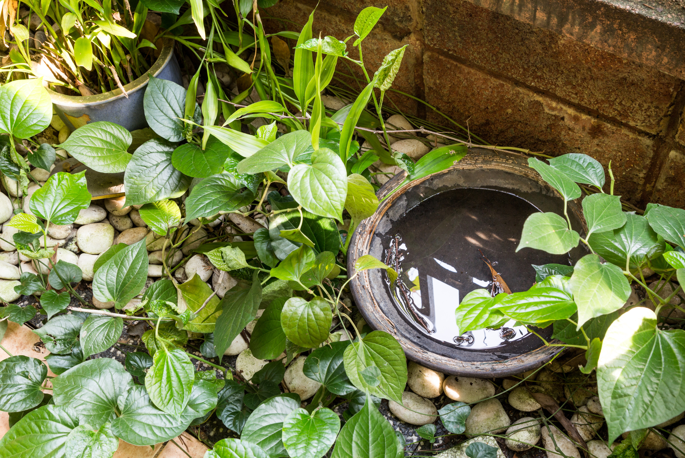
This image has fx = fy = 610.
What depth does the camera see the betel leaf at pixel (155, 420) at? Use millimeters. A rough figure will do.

approximately 752 mm

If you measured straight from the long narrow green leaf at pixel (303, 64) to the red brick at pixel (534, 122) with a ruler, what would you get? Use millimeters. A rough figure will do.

approximately 394 mm

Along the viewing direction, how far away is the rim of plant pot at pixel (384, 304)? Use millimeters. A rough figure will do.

approximately 894 mm

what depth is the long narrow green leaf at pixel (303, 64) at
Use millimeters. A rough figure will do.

approximately 843 mm

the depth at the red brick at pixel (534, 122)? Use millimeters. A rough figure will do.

approximately 982 mm

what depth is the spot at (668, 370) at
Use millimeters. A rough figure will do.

approximately 589 mm

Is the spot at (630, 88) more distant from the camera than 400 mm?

yes

